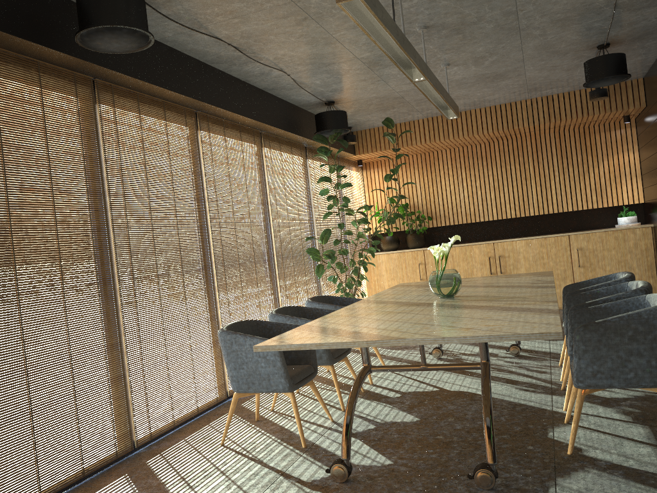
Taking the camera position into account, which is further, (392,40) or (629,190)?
(629,190)

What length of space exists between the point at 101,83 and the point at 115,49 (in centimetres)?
81

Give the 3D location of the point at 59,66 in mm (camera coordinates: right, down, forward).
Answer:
(-2022, -1352, 4274)

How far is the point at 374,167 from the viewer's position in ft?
37.0

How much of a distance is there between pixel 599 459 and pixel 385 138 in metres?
7.27

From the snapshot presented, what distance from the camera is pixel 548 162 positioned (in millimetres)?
10323

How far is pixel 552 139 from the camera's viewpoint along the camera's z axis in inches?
397

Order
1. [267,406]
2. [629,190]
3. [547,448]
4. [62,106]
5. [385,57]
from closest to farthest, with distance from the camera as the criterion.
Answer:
[547,448] → [62,106] → [267,406] → [385,57] → [629,190]

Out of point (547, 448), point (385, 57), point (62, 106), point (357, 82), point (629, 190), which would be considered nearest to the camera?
point (547, 448)

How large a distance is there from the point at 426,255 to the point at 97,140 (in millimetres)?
6909

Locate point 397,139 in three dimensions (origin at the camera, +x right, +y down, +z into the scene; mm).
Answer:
(1209, -1872, 9973)

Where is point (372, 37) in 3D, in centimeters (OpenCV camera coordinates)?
(30, -143, 390)

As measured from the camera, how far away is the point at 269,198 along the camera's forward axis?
24.2ft

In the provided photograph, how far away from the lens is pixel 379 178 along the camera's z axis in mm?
11251

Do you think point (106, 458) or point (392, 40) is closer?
point (392, 40)

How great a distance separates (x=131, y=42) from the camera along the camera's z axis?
391cm

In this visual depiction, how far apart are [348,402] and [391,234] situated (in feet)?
23.7

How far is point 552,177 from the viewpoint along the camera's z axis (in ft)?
33.2

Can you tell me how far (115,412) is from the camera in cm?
447

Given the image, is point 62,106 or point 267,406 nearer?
point 62,106

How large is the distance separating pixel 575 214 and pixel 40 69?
8.93 metres

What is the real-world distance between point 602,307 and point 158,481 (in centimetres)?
338

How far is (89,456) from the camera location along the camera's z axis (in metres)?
4.18
